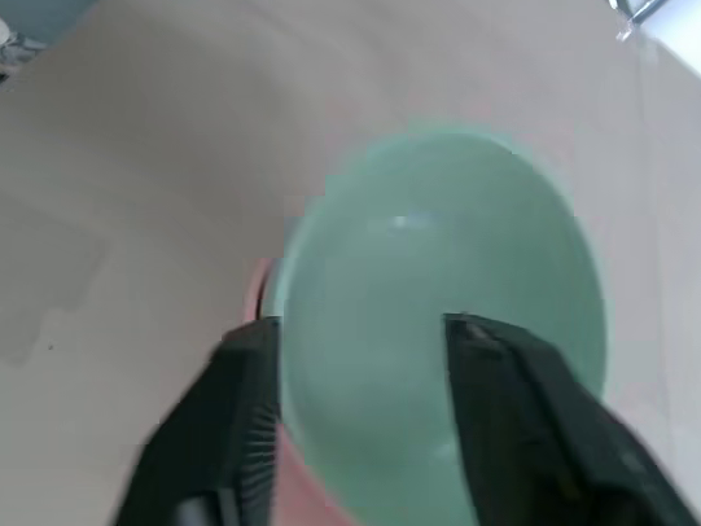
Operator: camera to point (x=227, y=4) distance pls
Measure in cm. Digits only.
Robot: 27.7
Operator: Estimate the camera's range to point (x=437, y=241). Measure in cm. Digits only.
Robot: 17.9
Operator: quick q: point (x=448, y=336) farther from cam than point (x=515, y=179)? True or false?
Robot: false
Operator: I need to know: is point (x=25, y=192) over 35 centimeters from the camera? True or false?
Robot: false
